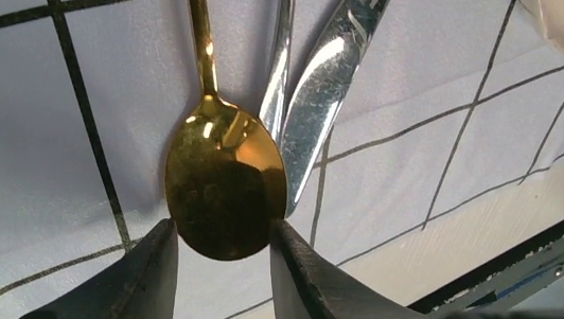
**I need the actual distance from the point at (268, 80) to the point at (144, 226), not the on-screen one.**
About 6.4 centimeters

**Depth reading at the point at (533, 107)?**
About 25.6 centimeters

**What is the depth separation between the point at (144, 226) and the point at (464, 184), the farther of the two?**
About 12.0 centimeters

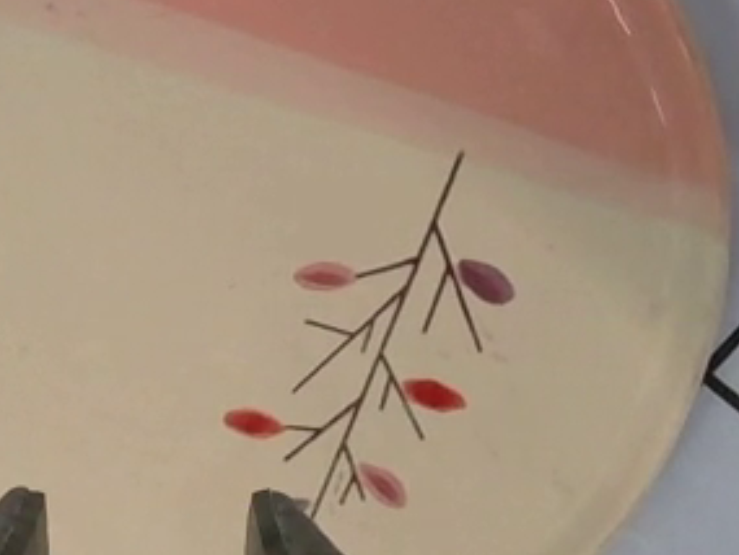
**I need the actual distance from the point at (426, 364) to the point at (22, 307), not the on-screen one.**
About 9.4 centimeters

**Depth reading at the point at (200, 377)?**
About 25.1 centimeters

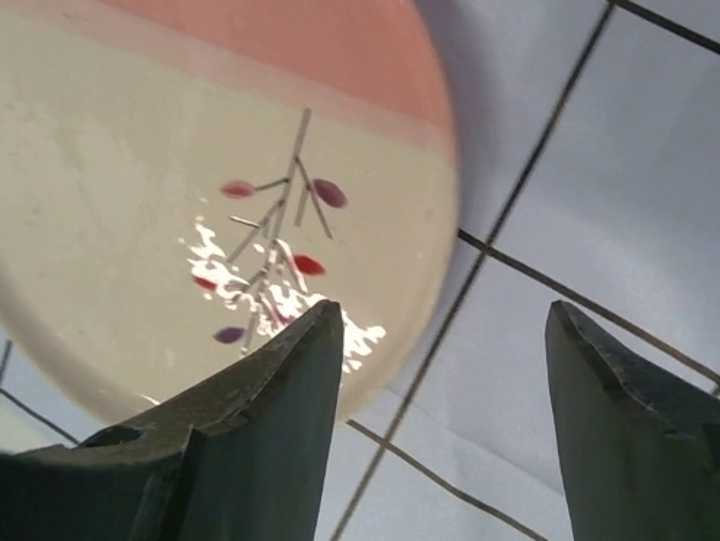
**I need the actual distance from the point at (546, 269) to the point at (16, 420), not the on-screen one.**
About 25.1 centimeters

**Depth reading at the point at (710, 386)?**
About 18.0 centimeters

